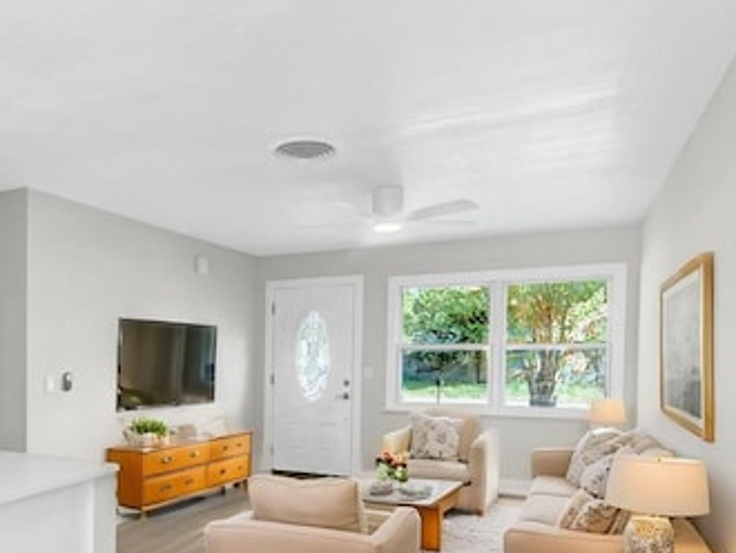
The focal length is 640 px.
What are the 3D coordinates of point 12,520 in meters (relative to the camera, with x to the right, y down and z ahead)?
(-1.21, 0.83, 1.94)

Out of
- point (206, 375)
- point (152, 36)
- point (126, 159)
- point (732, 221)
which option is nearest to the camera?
point (152, 36)

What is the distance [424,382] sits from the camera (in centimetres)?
684

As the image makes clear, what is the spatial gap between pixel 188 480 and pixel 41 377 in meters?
1.71

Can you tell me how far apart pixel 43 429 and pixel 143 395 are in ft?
3.81

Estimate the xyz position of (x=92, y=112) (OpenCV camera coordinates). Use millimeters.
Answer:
(-1308, -772, 2903)

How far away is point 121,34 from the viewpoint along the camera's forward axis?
7.24 ft

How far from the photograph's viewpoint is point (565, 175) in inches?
171

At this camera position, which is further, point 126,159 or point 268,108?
point 126,159

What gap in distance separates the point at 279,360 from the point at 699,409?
4.79 meters

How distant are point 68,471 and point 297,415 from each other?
16.2 ft

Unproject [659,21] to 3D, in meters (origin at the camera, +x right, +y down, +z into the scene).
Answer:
(0.93, -0.83, 2.44)

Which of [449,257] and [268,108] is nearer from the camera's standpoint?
[268,108]

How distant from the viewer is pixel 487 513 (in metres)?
5.42

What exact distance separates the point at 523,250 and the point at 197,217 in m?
3.16

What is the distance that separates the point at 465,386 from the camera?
670cm

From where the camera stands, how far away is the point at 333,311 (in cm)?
710

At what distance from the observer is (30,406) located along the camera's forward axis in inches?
159

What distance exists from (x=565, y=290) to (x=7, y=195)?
4985mm

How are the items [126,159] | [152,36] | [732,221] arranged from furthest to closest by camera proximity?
[126,159], [732,221], [152,36]

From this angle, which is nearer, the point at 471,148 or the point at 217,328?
the point at 471,148

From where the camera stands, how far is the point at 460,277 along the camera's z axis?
672cm

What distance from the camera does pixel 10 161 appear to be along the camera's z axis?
3559 millimetres
